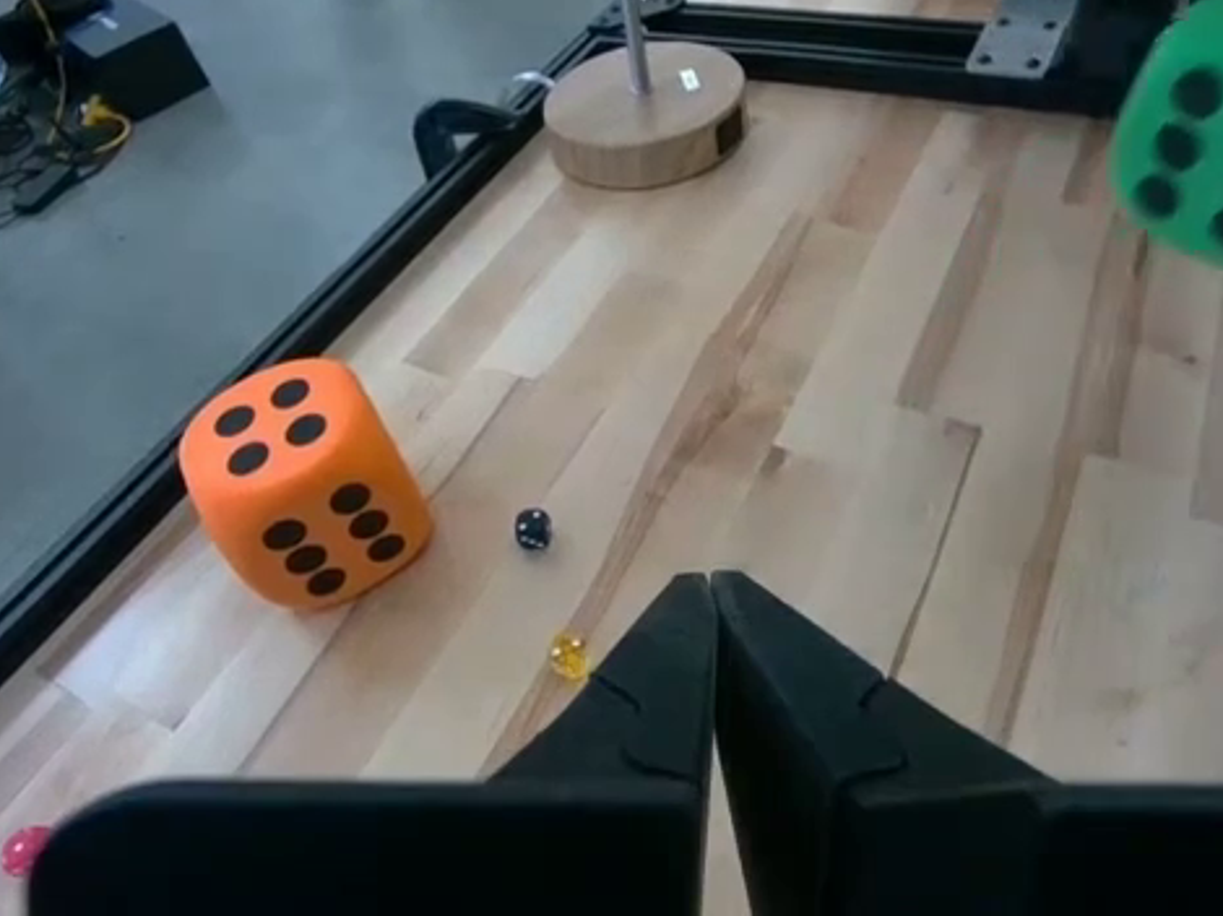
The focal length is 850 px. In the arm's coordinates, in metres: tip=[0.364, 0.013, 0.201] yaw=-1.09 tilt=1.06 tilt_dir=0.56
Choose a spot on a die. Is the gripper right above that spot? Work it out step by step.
Die: at (305, 495)
Spot straight below the gripper: below the picture
Gap right in the picture ≈ -0.163 m
Gap up in the picture ≈ 0.147 m
Picture right, in the arm's axes = (cos(yaw), sin(yaw)) = (cos(-1.09), sin(-1.09)) = (0.462, -0.887)
Picture up, in the arm's axes = (-sin(yaw), cos(yaw)) = (0.887, 0.462)
Move = gap right × picture right + gap up × picture up = -0.163 × (0.462, -0.887) + 0.147 × (0.887, 0.462) = (0.055, 0.212) m
Target = tip + move = (0.364, 0.013) + (0.055, 0.212) = (0.419, 0.225) m
Distance to move = √(0.055² + 0.212²) = 0.219 m
Lined up (within 0.02 m)? 0.219 ≥ 0.02, so no
